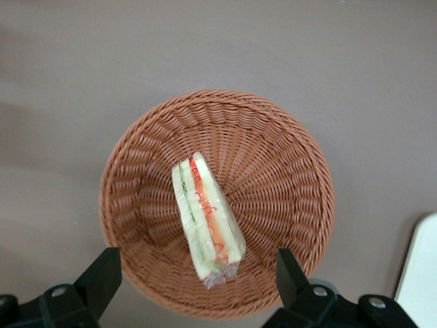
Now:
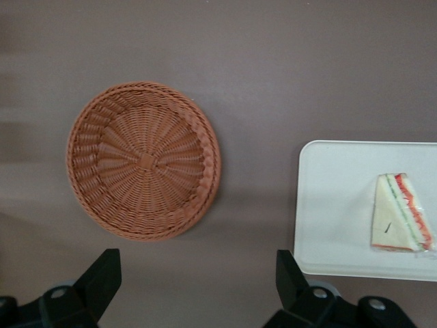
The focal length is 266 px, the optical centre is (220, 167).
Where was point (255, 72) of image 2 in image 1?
[382, 110]
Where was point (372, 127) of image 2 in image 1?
out of view
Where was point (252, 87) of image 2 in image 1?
[375, 129]
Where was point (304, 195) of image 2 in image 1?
[408, 277]
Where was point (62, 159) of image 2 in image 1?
[85, 174]
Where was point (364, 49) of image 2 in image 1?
out of view
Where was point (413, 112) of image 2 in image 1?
out of view
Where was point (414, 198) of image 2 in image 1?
out of view
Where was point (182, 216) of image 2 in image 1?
[255, 288]
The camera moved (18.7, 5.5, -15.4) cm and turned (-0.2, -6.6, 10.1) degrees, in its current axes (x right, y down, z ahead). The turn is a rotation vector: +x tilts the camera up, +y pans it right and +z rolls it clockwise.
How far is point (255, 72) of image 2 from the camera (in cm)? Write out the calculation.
Match in image 1: (382, 110)
Lens distortion: small
Corrected for the turn = (382, 110) rotated by (0.2, 6.6, -10.1) degrees = (413, 72)
Disparity in x = 413 - 255 = 158 px
Pixels from centre = 413 - 220 = 193 px
Depth = (focal length * move right - pixels from centre * move ahead) / disparity = (266 * 18.7 - 193 * (-15.4)) / 158 = (4974.2 - (-2972.2)) / 158 = 7946.4 / 158 = 50.3 cm
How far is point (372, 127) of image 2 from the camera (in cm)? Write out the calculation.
Match in image 1: out of view, so can't triangulate
Depth: about 49.0 cm
